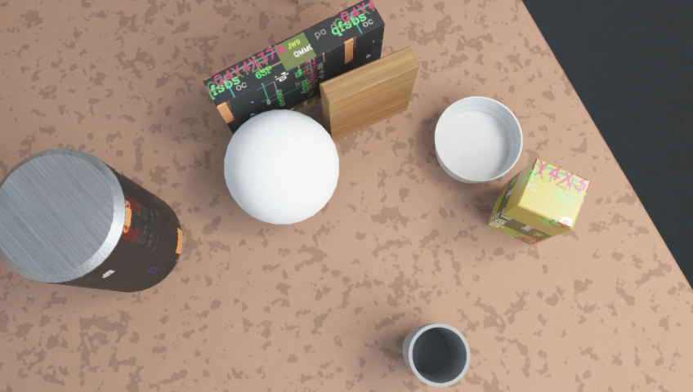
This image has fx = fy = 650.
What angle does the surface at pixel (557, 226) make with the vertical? 1 deg
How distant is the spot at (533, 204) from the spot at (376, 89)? 10.9 cm
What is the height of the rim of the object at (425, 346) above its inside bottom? 5.3 cm
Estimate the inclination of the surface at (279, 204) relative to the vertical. 40 deg
